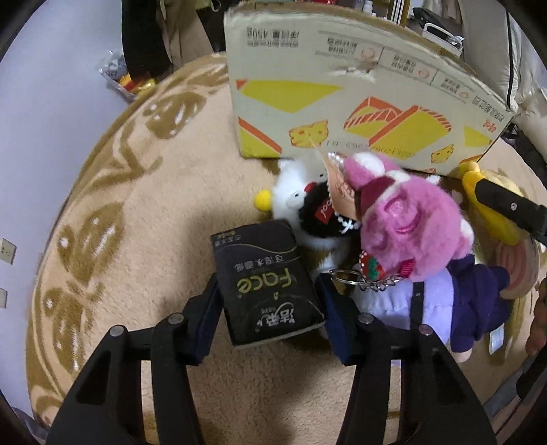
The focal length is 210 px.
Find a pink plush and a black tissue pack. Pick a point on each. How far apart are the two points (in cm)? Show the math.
Pink plush: at (409, 220), depth ≈ 6.8 cm
Black tissue pack: at (265, 281), depth ≈ 9.4 cm
Offset across the image ≈ 6.2 cm
Depth offset = 9.4 - 6.8 = 2.6 cm
Straight-line distance = √(offset across the image² + depth offset²) = √(6.2² + 2.6²) = 6.7 cm
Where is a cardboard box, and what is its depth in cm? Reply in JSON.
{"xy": [325, 77], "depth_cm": 9.6}
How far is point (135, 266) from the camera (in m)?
0.136
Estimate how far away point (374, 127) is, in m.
0.127
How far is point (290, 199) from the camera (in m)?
0.123
